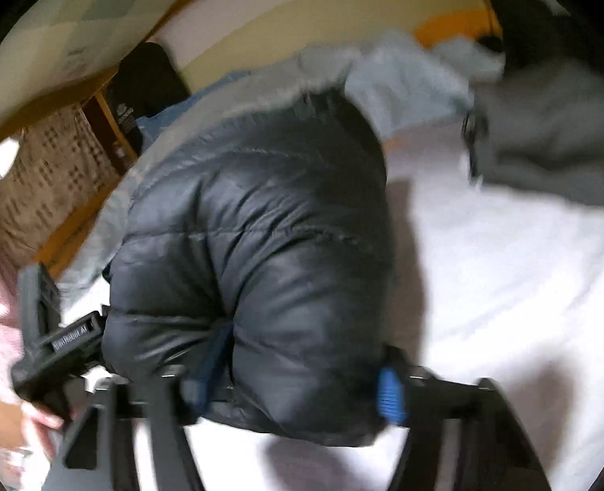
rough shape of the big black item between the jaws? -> Rounded, bulging bundle
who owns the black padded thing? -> Can't tell from the photo.
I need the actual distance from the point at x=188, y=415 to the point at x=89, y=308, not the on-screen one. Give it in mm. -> 547 millimetres
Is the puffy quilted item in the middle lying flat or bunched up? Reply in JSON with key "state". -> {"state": "bunched up"}
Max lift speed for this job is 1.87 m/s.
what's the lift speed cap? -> 1.87 m/s
